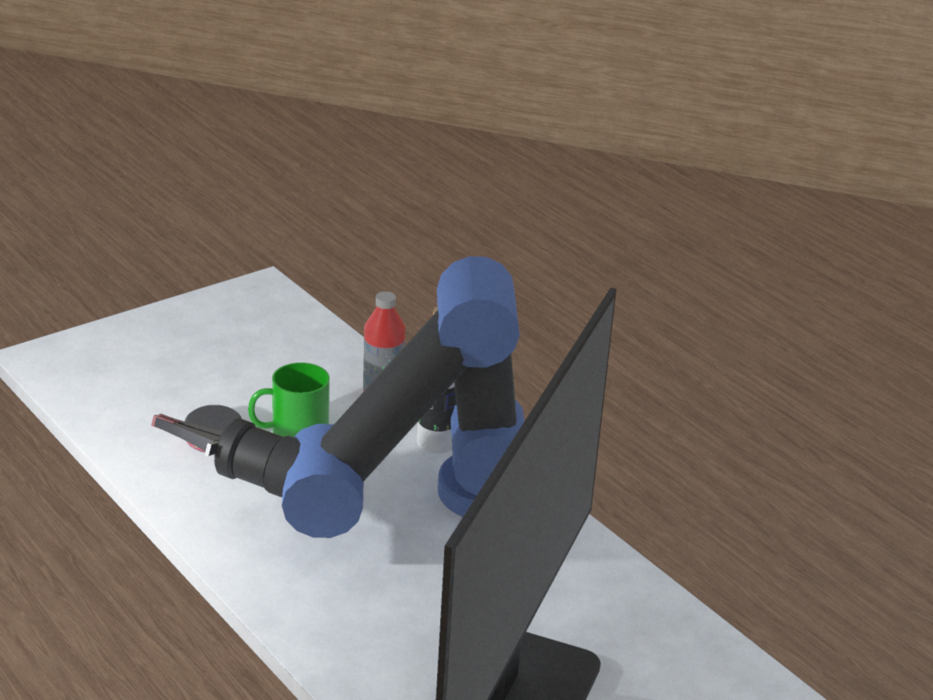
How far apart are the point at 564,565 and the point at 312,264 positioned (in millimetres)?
2244

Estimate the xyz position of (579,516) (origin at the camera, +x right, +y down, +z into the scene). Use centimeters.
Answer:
(14.8, 21.8, 221.2)

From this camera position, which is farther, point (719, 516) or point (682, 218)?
point (682, 218)

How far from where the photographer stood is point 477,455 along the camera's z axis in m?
2.35

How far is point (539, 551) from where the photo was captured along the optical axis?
2028 mm

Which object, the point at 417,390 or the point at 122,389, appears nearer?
the point at 417,390

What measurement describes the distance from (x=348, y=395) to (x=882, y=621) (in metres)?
1.31

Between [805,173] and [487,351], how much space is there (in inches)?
115.21

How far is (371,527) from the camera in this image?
2379 mm

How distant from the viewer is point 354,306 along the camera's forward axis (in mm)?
4275

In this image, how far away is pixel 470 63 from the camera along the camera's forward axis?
5.11 meters

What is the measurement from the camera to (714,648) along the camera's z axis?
220.3cm

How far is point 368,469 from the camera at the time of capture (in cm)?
227.3

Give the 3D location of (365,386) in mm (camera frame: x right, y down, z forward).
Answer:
(-157, 57, 2634)

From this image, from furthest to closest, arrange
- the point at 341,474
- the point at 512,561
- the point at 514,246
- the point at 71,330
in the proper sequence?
1. the point at 514,246
2. the point at 71,330
3. the point at 341,474
4. the point at 512,561

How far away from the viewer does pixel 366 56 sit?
17.056 ft

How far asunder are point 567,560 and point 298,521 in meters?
0.38
